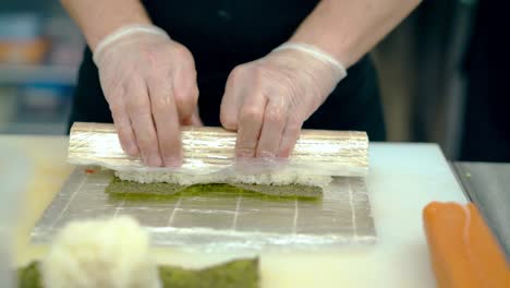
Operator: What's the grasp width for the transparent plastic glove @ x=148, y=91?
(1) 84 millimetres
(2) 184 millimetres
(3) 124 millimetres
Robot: 1
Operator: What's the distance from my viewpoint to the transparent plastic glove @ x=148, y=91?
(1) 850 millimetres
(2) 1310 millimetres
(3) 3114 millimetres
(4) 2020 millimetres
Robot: 1
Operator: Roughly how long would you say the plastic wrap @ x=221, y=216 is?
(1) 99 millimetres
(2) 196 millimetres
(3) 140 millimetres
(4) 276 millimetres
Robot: 4
